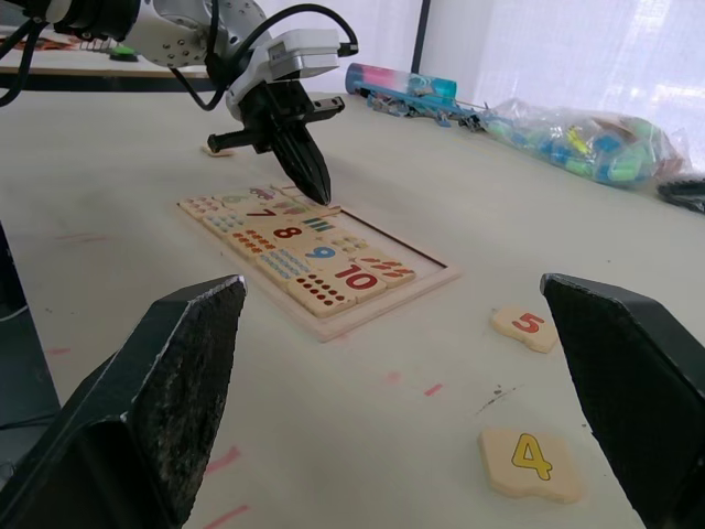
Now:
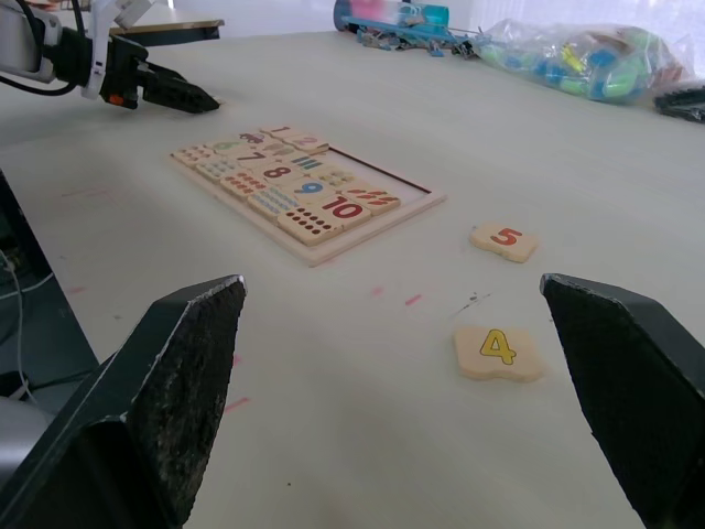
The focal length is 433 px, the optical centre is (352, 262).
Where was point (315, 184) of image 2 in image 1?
[327, 249]
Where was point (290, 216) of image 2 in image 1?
[300, 283]
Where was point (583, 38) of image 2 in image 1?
[588, 122]
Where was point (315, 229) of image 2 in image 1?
[327, 300]
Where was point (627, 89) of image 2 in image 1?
[632, 176]
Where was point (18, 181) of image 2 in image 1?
[11, 218]
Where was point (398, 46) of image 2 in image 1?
[406, 113]
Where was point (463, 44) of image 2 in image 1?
[470, 117]
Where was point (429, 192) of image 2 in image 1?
[445, 266]
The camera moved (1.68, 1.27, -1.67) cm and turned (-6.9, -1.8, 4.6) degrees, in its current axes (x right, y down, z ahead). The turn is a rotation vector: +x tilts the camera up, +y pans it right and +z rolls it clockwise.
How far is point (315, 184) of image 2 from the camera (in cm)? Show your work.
Same point in image 1: (327, 249)
Lens distortion: small
With the camera's turn undone = (327, 249) rotated by (6.9, 1.8, -4.6) degrees = (337, 198)
Disparity in x = 337 − 315 = 22 px
Pixels from centre = 337 − 352 = -15 px
Depth = (focal length × move right − pixels from centre × move ahead) / disparity = (433 × 1.68 − (-15) × (-1.67)) / 22 = (727.44 − 25.05) / 22 = 702.39 / 22 = 31.9 cm
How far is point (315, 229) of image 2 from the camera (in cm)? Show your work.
Same point in image 1: (327, 300)
Lens distortion: small
With the camera's turn undone = (327, 300) rotated by (6.9, 1.8, -4.6) degrees = (342, 249)
Disparity in x = 342 − 315 = 27 px
Pixels from centre = 342 − 352 = -10 px
Depth = (focal length × move right − pixels from centre × move ahead) / disparity = (433 × 1.68 − (-10) × (-1.67)) / 27 = (727.44 − 16.7) / 27 = 710.74 / 27 = 26.3 cm
